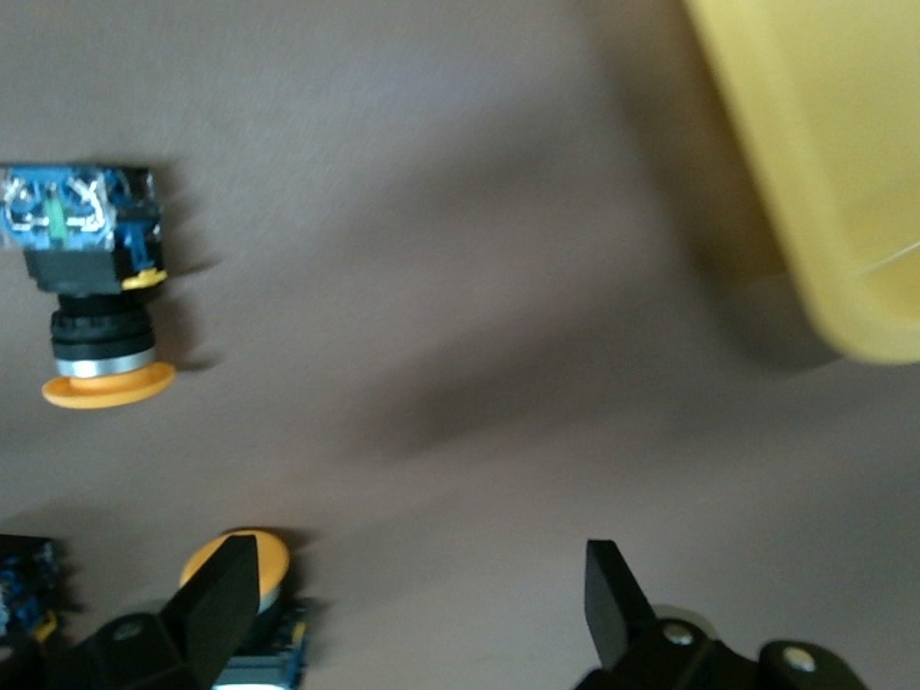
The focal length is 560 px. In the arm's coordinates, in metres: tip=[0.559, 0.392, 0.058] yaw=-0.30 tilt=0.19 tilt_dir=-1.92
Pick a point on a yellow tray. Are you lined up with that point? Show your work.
Yellow tray: at (820, 78)
Going straight down, the gripper lands at: (436, 448)
Gap right in the picture: about 0.128 m
Gap up in the picture: about 0.134 m
Picture right, in the arm's axes = (cos(yaw), sin(yaw)) = (cos(-0.30), sin(-0.30)) = (0.955, -0.296)
Picture up, in the arm's axes = (-sin(yaw), cos(yaw)) = (0.296, 0.955)
Move = gap right * picture right + gap up * picture up = 0.128 * (0.955, -0.296) + 0.134 * (0.296, 0.955) = (0.162, 0.090) m
New position = tip + move = (0.559, 0.392) + (0.162, 0.090) = (0.721, 0.482) m
Distance to move = sqrt(0.162^2 + 0.090^2) = 0.185 m
Lined up (within 0.02 m)? 0.185 >= 0.02, so no
